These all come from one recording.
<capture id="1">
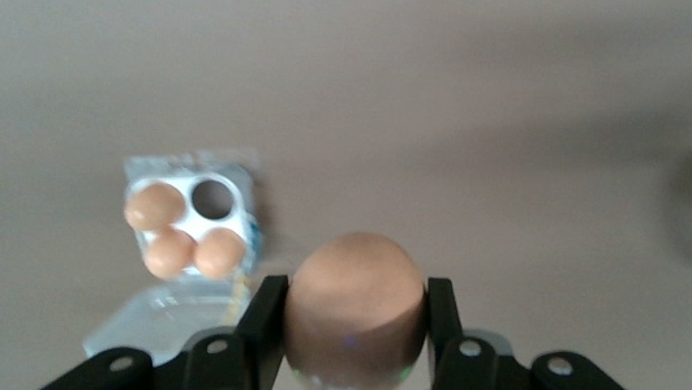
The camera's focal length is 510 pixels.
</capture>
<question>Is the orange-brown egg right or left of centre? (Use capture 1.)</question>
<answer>left</answer>
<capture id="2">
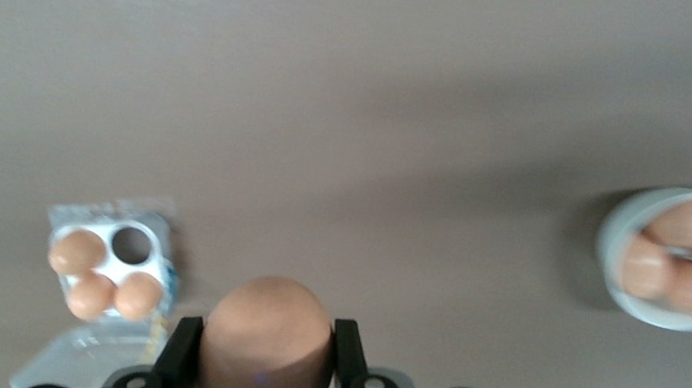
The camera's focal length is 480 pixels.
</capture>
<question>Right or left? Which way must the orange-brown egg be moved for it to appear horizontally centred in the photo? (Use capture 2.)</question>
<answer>right</answer>
